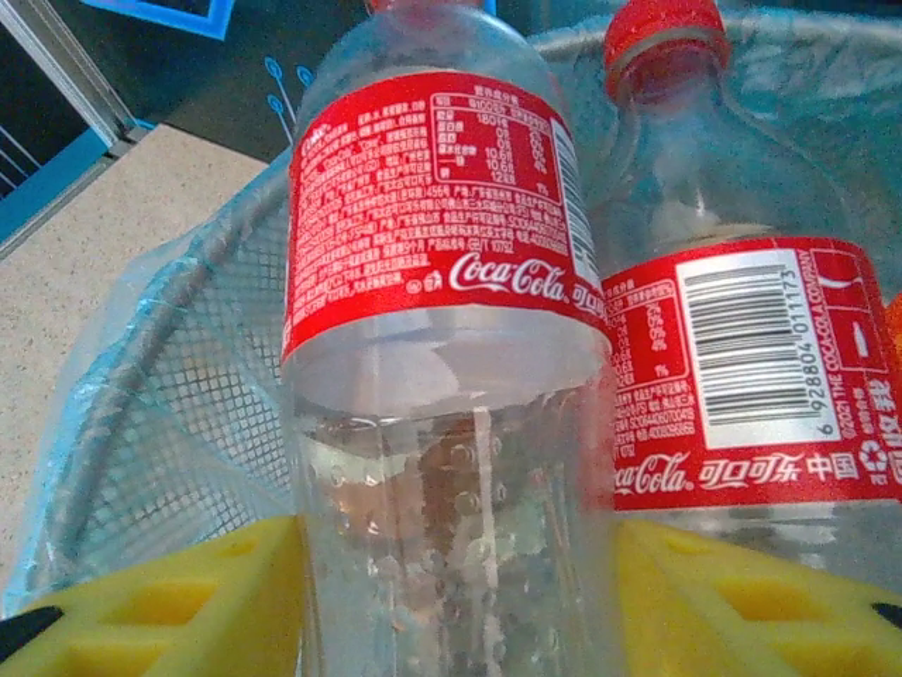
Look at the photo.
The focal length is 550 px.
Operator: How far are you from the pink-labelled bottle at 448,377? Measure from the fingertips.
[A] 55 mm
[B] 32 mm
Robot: [B] 32 mm
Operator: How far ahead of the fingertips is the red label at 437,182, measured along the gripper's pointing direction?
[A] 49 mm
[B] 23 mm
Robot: [B] 23 mm
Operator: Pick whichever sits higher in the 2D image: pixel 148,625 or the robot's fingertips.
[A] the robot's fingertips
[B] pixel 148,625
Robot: [A] the robot's fingertips
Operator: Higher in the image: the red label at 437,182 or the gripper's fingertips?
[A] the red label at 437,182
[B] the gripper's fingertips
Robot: [A] the red label at 437,182
